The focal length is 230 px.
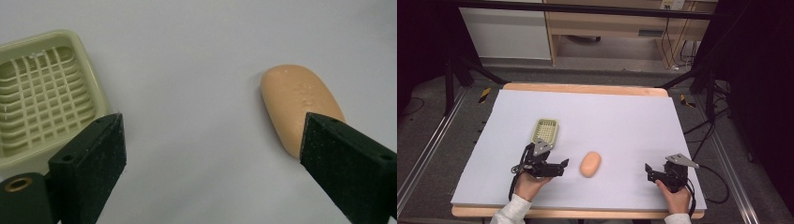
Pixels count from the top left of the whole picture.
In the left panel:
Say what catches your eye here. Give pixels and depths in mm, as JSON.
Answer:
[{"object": "dish", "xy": [35, 98], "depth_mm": 176}, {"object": "soap", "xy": [298, 101], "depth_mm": 180}]

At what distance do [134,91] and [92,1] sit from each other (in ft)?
0.529

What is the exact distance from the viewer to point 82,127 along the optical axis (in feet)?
0.545

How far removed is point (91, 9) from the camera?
0.895ft

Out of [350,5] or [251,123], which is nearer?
[251,123]

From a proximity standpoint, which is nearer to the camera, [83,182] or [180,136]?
[83,182]

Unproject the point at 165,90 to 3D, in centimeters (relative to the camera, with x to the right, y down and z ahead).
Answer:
(-3.0, -2.0, 21.0)

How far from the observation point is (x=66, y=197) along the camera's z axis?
6.3cm

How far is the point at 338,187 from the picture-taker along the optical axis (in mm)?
79

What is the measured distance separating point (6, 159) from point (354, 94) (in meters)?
0.284

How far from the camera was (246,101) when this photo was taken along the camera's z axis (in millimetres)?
208

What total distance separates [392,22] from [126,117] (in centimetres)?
33.8

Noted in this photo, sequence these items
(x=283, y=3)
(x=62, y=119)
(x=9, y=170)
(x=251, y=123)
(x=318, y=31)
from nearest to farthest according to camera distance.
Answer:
(x=9, y=170) → (x=62, y=119) → (x=251, y=123) → (x=318, y=31) → (x=283, y=3)

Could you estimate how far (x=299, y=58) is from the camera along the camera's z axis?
245 mm

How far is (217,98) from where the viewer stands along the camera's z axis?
20.8 cm

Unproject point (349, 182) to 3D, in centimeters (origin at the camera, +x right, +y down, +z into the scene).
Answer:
(4.8, 2.3, 7.5)

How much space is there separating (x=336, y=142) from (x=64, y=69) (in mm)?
208

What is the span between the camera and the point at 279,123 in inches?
6.96
